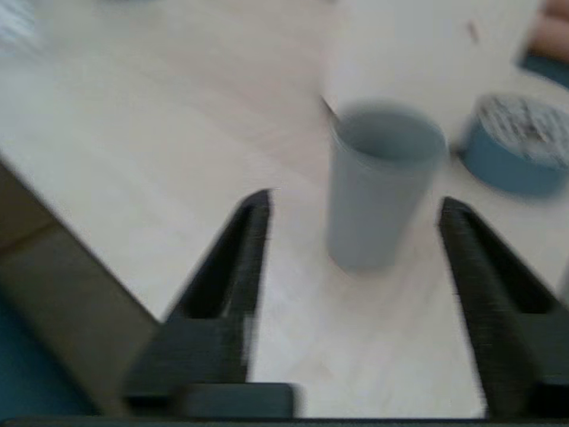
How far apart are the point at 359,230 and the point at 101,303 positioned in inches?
45.55

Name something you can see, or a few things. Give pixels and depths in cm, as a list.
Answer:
- cup (381, 184): 24.9 cm

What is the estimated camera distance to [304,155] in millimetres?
449

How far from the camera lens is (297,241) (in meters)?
0.352

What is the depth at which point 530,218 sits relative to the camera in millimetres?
375

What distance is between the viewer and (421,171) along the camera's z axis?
239 mm

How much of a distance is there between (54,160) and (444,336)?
1.386ft

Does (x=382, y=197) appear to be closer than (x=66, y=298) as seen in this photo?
Yes

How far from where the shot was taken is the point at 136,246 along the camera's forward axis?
1.135ft

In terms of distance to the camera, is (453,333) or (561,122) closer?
(453,333)

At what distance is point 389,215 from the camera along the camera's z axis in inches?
10.66

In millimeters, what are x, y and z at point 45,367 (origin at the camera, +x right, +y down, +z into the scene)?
(-354, 231, 605)

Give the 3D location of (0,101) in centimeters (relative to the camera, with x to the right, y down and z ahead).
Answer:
(-35.8, -14.1, 52.4)

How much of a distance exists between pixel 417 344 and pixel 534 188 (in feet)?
0.745

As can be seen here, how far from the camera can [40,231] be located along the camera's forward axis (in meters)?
1.372

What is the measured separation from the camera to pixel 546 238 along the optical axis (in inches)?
13.95

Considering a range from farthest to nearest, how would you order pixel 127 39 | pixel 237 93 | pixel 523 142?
pixel 127 39, pixel 237 93, pixel 523 142

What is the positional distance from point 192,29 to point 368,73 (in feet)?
1.499
